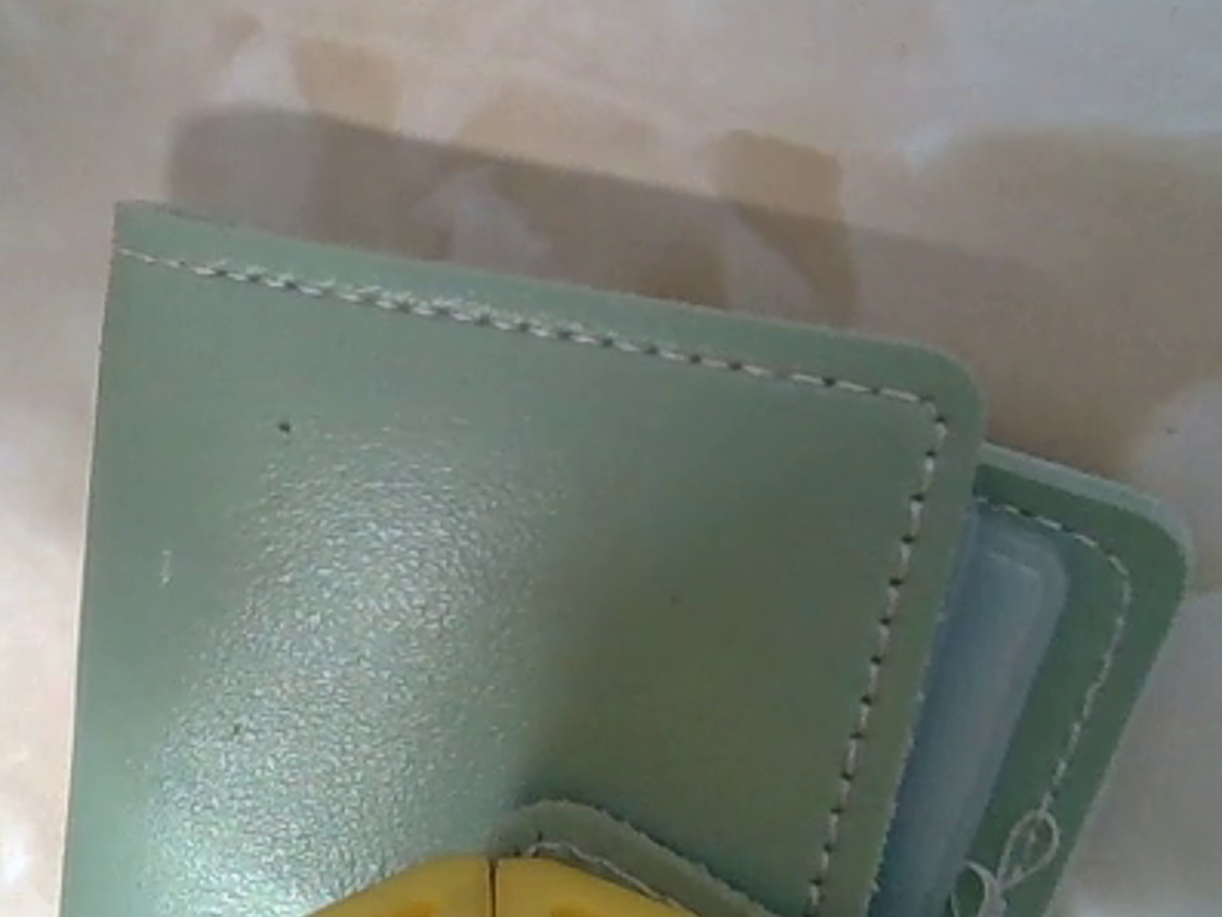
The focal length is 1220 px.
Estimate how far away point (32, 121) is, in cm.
11.1
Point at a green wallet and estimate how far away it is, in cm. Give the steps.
Pixel: (469, 555)
Edges: (85, 611), (1119, 727)
Apparent size = √((1119 − 85)² + (727 − 611)²) = 1040 px
True size ≈ 7.9 cm
Distance from the camera = focal length × true size / apparent size = 1220 × 7.9 / 1040 = 9.3 cm
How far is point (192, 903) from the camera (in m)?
0.10
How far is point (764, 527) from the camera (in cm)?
8.2
